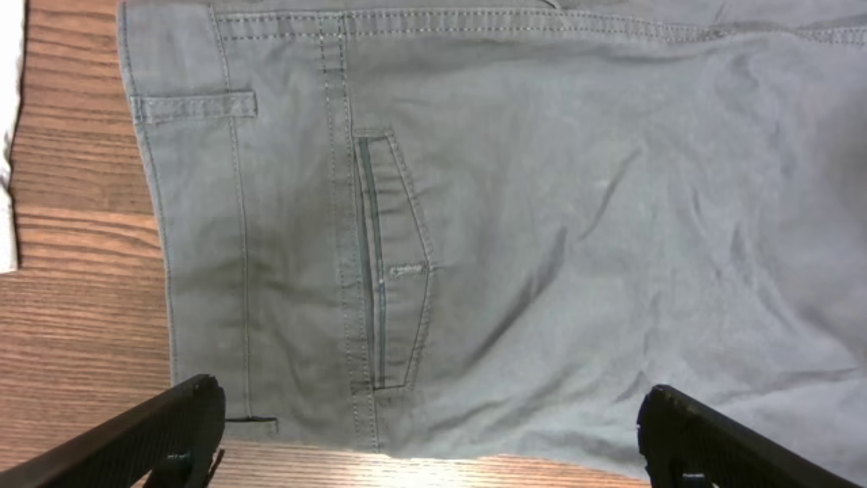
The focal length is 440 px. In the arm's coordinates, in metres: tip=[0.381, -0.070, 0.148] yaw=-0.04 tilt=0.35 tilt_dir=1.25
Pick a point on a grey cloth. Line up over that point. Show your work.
Grey cloth: at (510, 205)
Where the gripper would land: (406, 274)
Error right in the image ~ 0.058 m
Error up in the image ~ 0.038 m
Image right, in the arm's axes = (cos(yaw), sin(yaw)) = (cos(-0.04), sin(-0.04)) = (0.999, -0.040)
Image up, in the arm's axes = (-sin(yaw), cos(yaw)) = (0.040, 0.999)
Move = error right * image right + error up * image up = 0.058 * (0.999, -0.040) + 0.038 * (0.040, 0.999) = (0.059, 0.036) m
Goal = tip + move = (0.381, -0.070) + (0.059, 0.036) = (0.440, -0.034) m
Length of the move = sqrt(0.059**2 + 0.036**2) = 0.069 m
Lined up before the move (within 0.02 m)? 0.069 >= 0.02, so no
